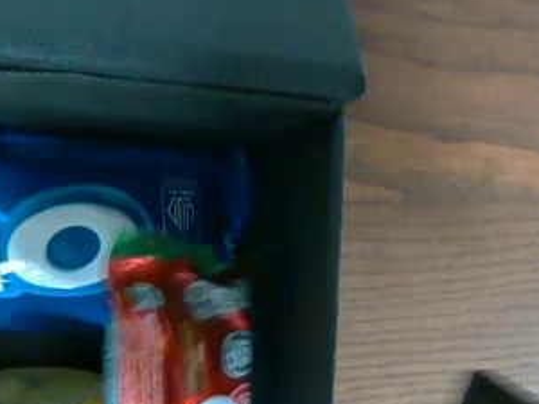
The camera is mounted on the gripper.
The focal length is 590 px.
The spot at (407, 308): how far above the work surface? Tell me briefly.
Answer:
The spot at (407, 308) is 0.00 m above the work surface.
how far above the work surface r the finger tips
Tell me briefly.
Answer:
The fingertips are 0.09 m off the work surface.
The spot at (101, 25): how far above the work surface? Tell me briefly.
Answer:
Relative to the work surface, the height of the spot at (101, 25) is 0.08 m.
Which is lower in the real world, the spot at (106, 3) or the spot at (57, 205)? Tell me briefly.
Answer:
The one that's lower is the spot at (57, 205).
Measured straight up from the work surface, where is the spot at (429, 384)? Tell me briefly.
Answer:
The spot at (429, 384) is 0.00 m above the work surface.
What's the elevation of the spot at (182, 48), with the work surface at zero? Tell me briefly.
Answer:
Relative to the work surface, the height of the spot at (182, 48) is 0.08 m.
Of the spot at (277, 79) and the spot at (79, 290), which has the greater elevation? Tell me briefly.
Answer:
The one that's higher is the spot at (277, 79).
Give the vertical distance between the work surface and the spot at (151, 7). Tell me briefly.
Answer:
Measured up from the work surface, the spot at (151, 7) is at 0.08 m.
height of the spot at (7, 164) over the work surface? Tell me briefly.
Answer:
Measured up from the work surface, the spot at (7, 164) is at 0.04 m.
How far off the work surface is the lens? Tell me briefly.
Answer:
The camera is 0.18 m above the work surface.
